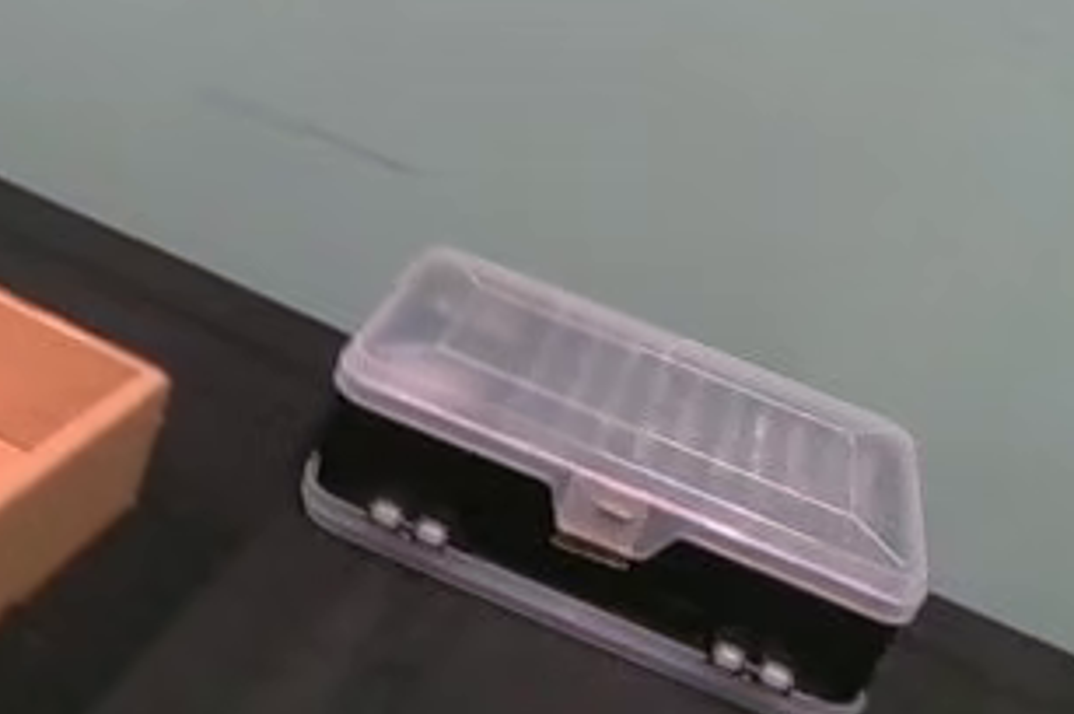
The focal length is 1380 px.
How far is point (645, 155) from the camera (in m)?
0.69
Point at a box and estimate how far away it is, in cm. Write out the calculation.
Position in the image: (568, 460)
Endpoints: (341, 365), (919, 606)
Size in the image = sqrt((919 - 341)^2 + (606 - 365)^2) = 626 px
Actual size: about 15.3 cm
Distance = focal length * actual size / size in the image = 1380 * 15.3 / 626 = 33.7 cm
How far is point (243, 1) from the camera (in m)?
0.74
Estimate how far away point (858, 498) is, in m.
0.37
